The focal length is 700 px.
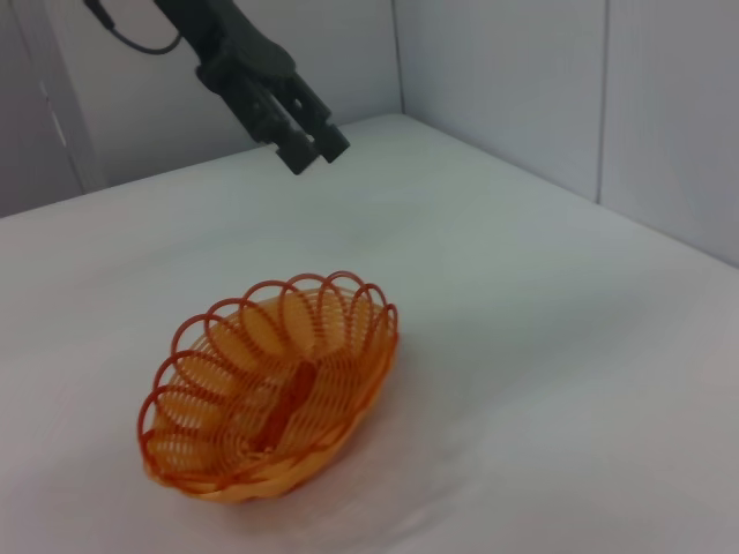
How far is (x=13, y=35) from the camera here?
109.2 centimetres

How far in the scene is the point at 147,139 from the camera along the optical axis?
854mm

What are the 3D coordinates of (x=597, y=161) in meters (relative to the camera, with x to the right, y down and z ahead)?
(0.191, -0.102, 0.608)

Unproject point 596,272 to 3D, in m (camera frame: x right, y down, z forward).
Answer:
(0.164, -0.004, 0.526)

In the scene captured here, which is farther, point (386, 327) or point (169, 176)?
point (169, 176)

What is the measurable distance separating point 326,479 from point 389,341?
9.7 centimetres

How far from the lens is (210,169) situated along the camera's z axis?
837mm

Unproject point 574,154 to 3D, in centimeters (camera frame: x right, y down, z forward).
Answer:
(17.8, -11.3, 63.5)

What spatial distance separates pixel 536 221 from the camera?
613 millimetres

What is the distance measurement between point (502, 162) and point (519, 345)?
13.03 inches

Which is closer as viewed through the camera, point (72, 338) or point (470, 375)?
point (470, 375)

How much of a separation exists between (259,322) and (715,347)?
290mm

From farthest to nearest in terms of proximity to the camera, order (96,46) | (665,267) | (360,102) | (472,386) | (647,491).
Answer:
1. (360,102)
2. (96,46)
3. (665,267)
4. (472,386)
5. (647,491)

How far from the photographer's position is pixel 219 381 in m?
0.448

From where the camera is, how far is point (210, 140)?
880 millimetres

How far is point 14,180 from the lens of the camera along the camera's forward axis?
1195 mm

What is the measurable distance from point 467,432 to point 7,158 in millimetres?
1065

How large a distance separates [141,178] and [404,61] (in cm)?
36.2

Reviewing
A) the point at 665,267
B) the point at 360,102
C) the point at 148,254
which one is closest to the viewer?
the point at 665,267

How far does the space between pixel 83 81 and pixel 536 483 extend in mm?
690

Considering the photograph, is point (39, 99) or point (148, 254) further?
point (39, 99)

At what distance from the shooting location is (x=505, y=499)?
1.155 ft

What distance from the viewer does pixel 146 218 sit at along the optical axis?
72.8 cm
